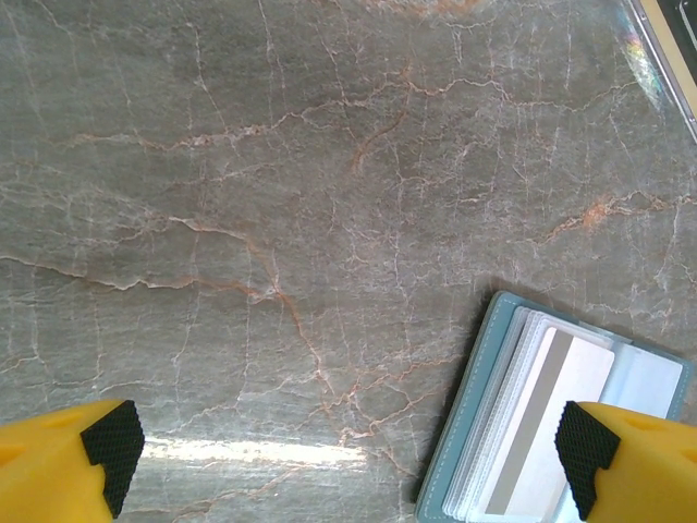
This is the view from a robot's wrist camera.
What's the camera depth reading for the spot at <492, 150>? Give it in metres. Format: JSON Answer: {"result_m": 0.173}
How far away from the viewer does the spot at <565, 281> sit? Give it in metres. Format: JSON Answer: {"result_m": 0.201}
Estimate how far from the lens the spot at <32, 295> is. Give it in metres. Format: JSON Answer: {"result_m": 0.121}
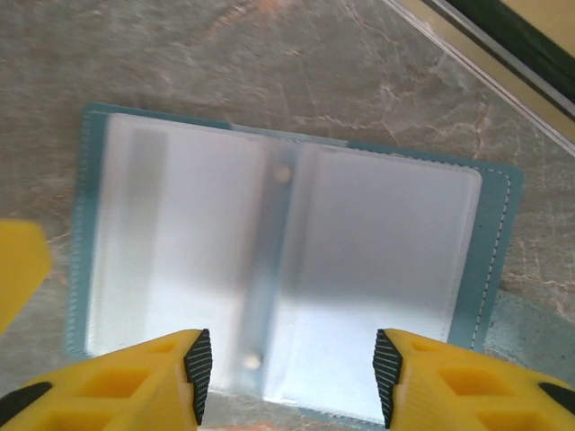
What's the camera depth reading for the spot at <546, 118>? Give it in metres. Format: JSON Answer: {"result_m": 0.115}
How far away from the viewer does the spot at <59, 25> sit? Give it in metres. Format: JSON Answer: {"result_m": 0.139}
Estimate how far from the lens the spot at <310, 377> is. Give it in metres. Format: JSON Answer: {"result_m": 0.130}
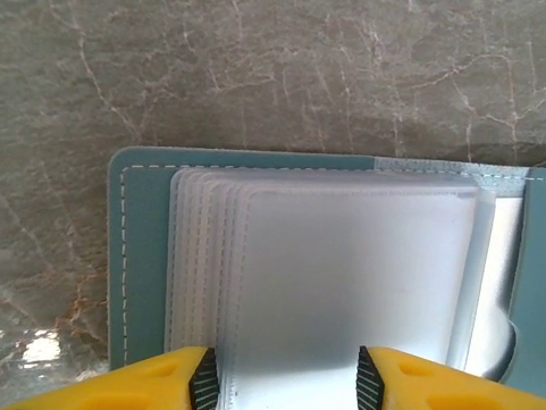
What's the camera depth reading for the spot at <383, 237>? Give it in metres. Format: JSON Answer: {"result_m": 0.098}
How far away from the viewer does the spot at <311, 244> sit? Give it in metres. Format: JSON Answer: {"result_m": 0.093}
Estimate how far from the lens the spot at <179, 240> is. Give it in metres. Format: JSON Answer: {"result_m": 0.093}
